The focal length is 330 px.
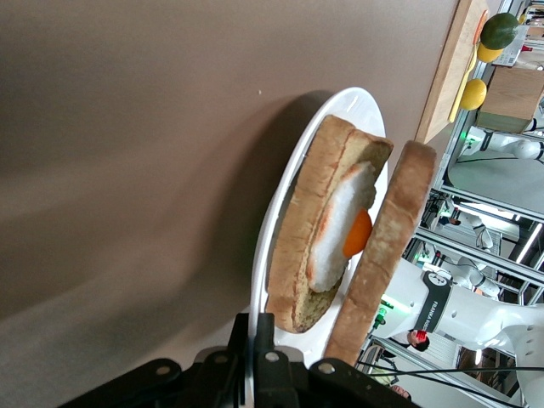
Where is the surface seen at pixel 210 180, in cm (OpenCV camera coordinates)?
(-2.8, -1.2, 14.5)

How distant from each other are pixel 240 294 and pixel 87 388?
9.7cm

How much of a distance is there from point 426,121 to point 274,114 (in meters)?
0.464

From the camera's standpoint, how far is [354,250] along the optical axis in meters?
0.197

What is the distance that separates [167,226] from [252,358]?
0.211 feet

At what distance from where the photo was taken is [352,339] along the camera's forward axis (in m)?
0.180

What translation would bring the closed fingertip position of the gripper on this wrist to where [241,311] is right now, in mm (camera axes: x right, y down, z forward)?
(-12, 7, 54)

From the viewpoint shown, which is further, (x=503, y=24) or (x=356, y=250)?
(x=503, y=24)

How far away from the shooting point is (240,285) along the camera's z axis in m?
0.204

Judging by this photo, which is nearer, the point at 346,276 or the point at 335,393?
the point at 335,393

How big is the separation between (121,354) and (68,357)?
25 millimetres

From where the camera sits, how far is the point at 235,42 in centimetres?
12.9

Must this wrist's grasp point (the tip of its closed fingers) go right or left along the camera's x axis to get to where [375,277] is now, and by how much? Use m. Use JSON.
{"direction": "right", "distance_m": 0.065}

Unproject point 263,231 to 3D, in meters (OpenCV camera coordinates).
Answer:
(-0.005, 0.011, 0.148)

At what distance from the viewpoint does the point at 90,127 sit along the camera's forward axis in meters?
0.093

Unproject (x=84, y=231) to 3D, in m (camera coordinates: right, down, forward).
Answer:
(-0.060, 0.007, 0.103)

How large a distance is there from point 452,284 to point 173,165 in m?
0.694

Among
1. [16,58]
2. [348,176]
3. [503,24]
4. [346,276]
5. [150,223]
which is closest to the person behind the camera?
[16,58]

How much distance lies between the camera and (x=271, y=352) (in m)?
0.121

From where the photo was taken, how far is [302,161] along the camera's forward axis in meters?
0.166

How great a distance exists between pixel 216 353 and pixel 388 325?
0.655 m

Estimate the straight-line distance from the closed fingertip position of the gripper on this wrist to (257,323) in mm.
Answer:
20

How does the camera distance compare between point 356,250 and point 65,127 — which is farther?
point 356,250

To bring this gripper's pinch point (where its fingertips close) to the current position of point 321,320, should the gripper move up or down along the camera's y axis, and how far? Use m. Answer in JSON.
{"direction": "down", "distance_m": 0.020}

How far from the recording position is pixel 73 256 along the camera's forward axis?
103 millimetres

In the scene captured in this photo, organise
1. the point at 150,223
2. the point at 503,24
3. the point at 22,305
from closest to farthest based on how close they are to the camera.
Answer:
the point at 22,305, the point at 150,223, the point at 503,24

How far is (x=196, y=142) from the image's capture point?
0.130 metres
